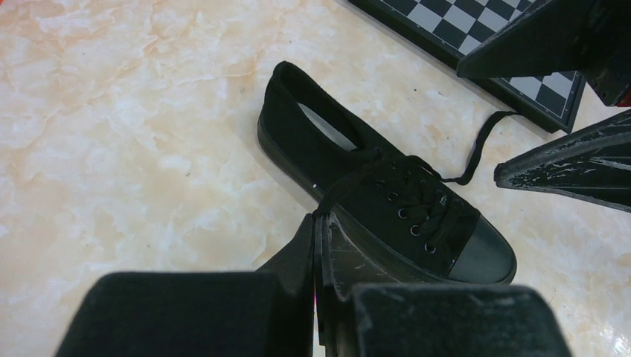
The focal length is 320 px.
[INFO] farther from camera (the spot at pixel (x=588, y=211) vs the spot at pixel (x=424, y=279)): spot at pixel (x=588, y=211)
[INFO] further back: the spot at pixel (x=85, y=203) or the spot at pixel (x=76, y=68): spot at pixel (x=76, y=68)
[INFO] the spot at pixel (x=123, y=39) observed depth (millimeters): 310
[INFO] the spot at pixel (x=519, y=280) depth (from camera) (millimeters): 296
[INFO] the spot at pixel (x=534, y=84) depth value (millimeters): 385
